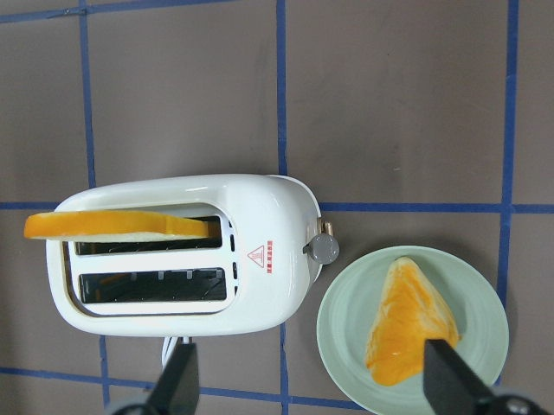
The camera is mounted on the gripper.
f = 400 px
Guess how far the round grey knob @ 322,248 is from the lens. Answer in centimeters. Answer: roughly 31.8 cm
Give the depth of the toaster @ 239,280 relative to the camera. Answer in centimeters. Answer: roughly 31.2 cm
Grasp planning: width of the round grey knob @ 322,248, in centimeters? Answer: roughly 2.4 cm
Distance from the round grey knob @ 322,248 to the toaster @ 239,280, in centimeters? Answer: roughly 7.0 cm
